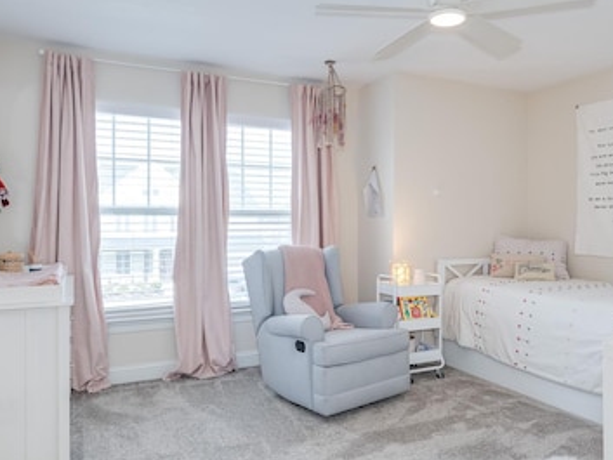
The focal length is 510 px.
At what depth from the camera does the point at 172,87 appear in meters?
3.92

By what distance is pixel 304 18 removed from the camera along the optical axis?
9.90ft

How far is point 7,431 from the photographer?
7.18 ft

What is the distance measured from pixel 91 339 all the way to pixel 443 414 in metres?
2.38

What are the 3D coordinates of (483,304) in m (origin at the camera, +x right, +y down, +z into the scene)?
(1.29, 0.54, 3.64)

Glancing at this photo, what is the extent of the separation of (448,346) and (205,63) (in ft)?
9.60

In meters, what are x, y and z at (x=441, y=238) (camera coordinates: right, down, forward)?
(1.16, 0.07, 4.26)

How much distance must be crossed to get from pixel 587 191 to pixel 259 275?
274cm

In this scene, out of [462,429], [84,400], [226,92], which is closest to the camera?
[462,429]

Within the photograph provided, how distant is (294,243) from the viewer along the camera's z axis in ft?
13.8

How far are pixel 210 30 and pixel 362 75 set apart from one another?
1420 millimetres

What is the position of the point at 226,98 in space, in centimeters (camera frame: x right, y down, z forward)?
(-62, -104, 403)

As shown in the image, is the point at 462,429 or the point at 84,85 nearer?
the point at 462,429

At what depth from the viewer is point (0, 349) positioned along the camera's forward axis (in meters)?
2.16

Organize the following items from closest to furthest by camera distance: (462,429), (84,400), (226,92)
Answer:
1. (462,429)
2. (84,400)
3. (226,92)

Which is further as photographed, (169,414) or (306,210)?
(306,210)

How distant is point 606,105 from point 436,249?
174 centimetres

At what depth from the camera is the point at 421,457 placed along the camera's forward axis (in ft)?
8.16

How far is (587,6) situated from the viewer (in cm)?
268

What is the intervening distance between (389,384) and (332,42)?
227cm

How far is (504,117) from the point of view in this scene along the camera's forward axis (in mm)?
4559

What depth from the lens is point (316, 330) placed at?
3.03m

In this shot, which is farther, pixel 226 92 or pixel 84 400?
pixel 226 92
